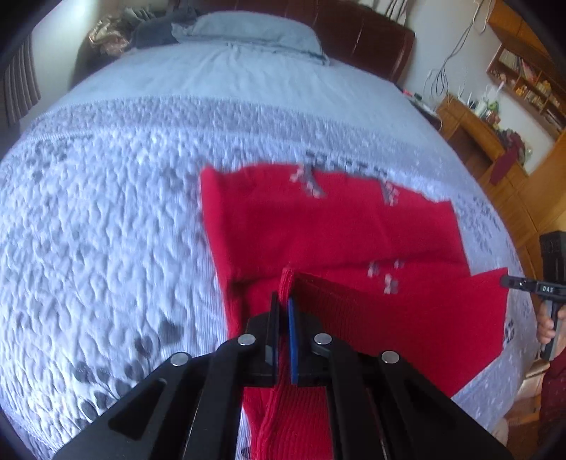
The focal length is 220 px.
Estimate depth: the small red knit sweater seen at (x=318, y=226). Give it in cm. 27.2 cm from the camera.
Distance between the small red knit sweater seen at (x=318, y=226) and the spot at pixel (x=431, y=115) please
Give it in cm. My estimate is 182.9 cm.
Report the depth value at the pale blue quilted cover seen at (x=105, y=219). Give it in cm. The pale blue quilted cover seen at (x=105, y=219) sits about 19.4 cm away.
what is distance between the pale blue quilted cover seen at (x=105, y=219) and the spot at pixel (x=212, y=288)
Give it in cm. The distance is about 15.8 cm.
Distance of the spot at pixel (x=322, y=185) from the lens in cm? Maybe 33.5 cm.
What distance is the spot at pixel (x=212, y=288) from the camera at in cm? It's 20.0 cm away.
